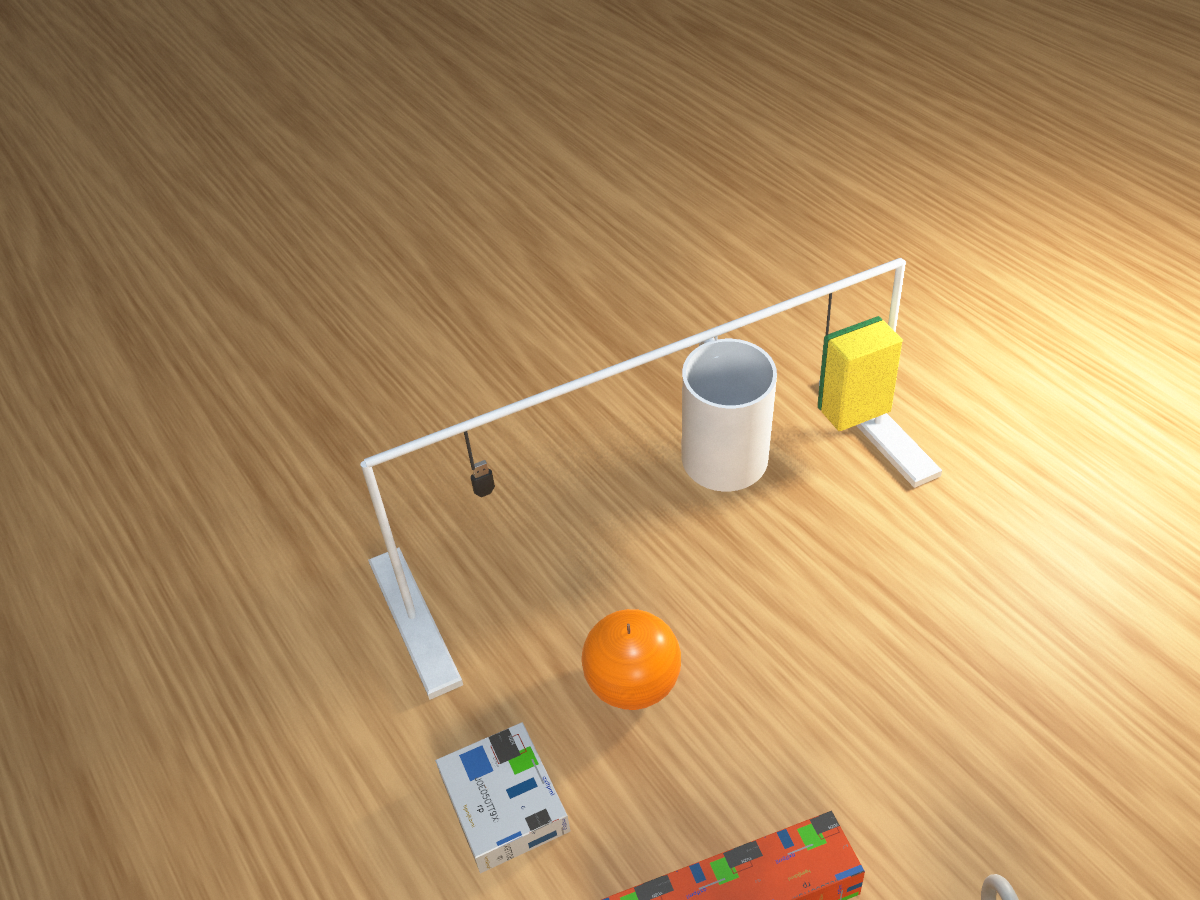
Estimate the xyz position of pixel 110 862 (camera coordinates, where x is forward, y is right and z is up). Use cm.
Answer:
(89.4, -37.0, -31.2)

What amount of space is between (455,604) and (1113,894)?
0.559 m

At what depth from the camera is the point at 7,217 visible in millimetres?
1519

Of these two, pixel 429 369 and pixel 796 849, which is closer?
pixel 796 849

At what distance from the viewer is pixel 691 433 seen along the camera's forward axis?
969 mm

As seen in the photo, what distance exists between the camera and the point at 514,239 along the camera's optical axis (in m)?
1.411

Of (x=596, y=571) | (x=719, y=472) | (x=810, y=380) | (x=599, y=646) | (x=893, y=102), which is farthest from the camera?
(x=893, y=102)

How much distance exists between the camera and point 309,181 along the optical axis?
1.529m

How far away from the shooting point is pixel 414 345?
128.8cm

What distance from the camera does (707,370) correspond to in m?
0.986

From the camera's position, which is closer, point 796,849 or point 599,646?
point 796,849

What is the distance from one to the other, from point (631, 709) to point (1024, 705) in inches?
12.21

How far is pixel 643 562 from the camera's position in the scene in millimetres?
1059

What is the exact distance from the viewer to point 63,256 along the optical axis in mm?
1450

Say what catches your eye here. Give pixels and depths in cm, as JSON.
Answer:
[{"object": "USB stick", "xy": [482, 479], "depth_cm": 94.6}, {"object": "sponge", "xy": [858, 373], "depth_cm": 101.8}]

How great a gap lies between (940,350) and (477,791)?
0.665 m

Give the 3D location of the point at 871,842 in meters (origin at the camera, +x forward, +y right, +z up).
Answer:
(0.864, 0.198, -0.287)

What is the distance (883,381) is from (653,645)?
1.059 feet
